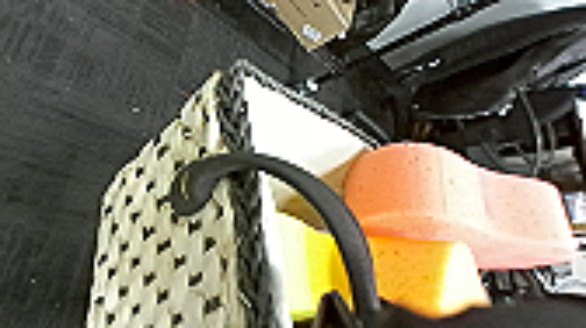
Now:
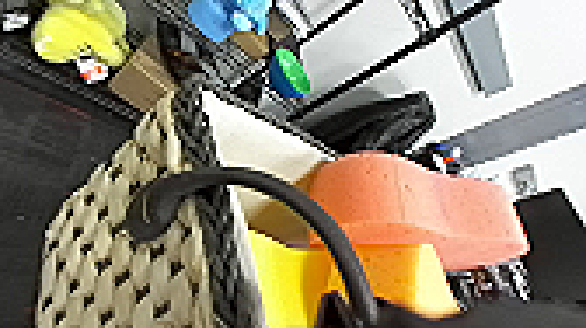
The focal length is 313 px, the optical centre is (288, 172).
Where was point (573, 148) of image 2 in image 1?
out of view
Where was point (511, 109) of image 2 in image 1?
out of view
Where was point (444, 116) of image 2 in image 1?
out of view
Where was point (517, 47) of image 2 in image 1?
out of view
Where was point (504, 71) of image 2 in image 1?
out of view
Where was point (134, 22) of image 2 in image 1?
out of view
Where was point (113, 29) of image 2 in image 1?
out of view
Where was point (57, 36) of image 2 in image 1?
out of view
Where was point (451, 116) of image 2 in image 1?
out of view
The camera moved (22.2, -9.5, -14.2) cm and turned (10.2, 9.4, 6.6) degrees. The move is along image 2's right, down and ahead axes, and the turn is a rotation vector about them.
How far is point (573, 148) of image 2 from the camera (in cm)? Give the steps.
In image 1: out of view, so can't triangulate
Depth ~ 212.9 cm
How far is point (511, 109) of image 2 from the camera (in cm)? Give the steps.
In image 1: out of view, so can't triangulate
Depth ~ 172.2 cm
